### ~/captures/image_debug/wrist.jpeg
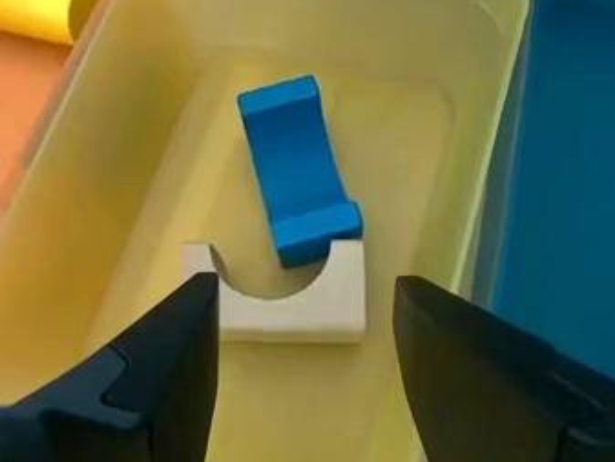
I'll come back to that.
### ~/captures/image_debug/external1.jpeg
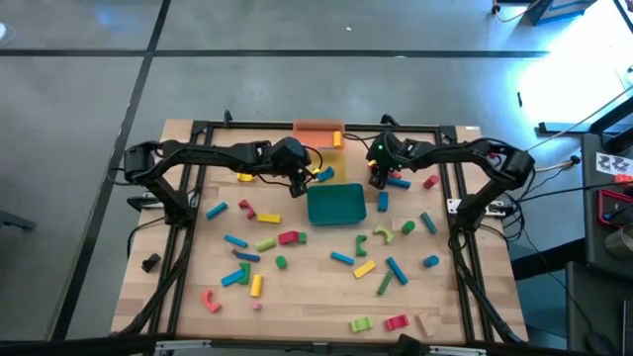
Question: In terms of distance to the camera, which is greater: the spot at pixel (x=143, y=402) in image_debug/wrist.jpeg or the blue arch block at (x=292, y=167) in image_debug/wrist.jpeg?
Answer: I think the blue arch block at (x=292, y=167) in image_debug/wrist.jpeg.

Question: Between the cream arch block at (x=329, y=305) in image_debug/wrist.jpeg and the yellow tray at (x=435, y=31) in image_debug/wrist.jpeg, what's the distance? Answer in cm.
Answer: Just about 10.5cm.

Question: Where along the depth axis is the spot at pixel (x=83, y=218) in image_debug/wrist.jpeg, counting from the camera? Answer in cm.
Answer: Its depth is about 19.8cm.

